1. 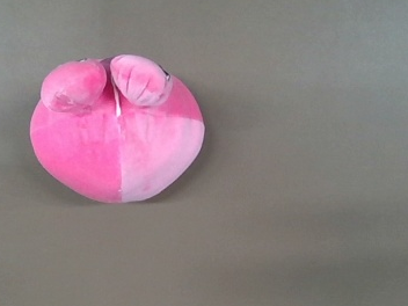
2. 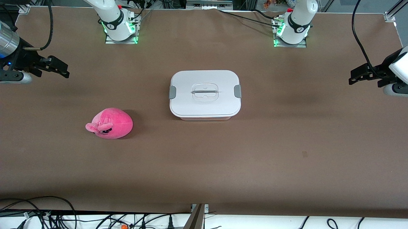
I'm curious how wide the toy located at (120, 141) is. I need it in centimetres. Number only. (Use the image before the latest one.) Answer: 18
